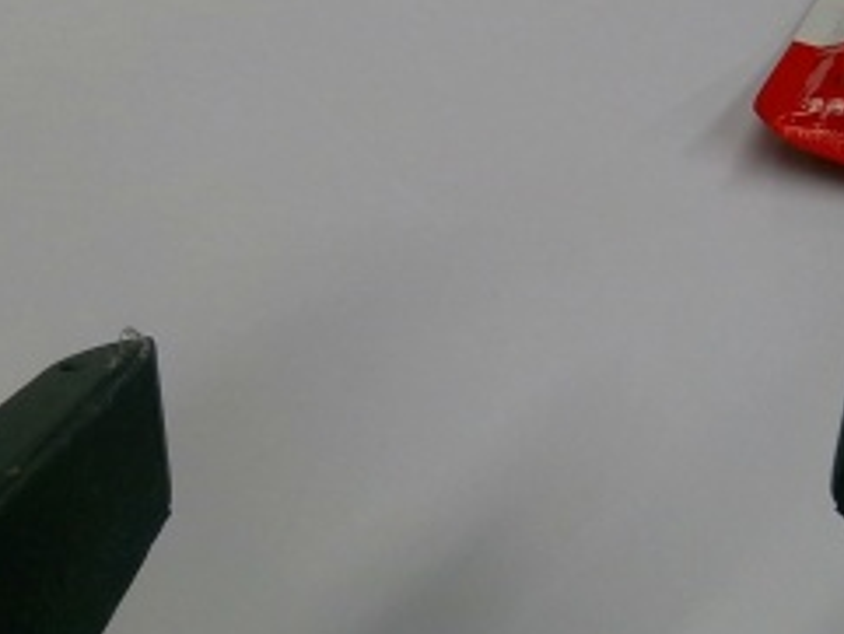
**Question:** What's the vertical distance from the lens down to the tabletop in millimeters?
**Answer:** 155 millimeters

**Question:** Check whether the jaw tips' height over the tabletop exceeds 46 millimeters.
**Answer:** yes

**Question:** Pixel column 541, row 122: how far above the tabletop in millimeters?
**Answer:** 0 millimeters

